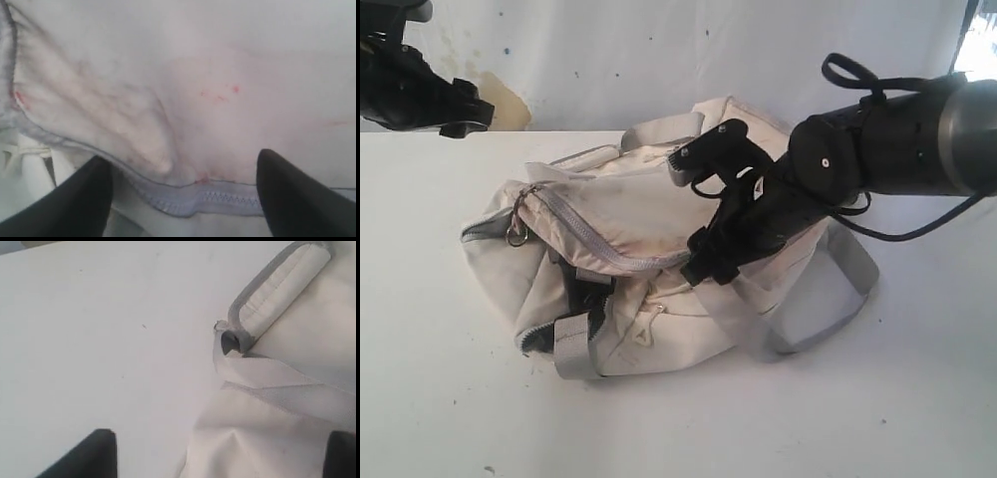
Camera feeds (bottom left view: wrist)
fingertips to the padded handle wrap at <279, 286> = 29 centimeters.
